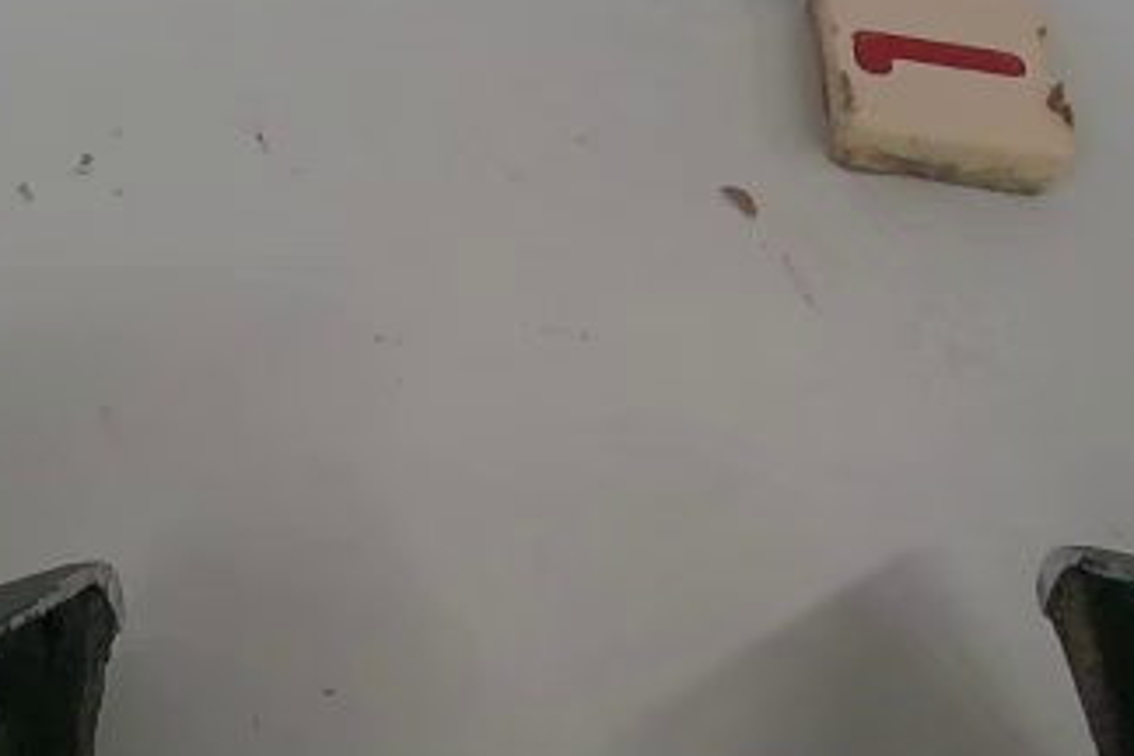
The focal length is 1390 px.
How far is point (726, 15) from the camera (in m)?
0.17
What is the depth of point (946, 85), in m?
0.16
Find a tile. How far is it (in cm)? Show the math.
Position in the image: (943, 92)
Edge pixels: (823, 67), (1061, 81)
Size in the image = sqrt((1061 - 823)^2 + (81 - 67)^2) = 238 px
True size: about 2.9 cm
Depth = focal length * true size / size in the image = 1390 * 2.9 / 238 = 16.9 cm
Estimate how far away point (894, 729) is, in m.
0.11
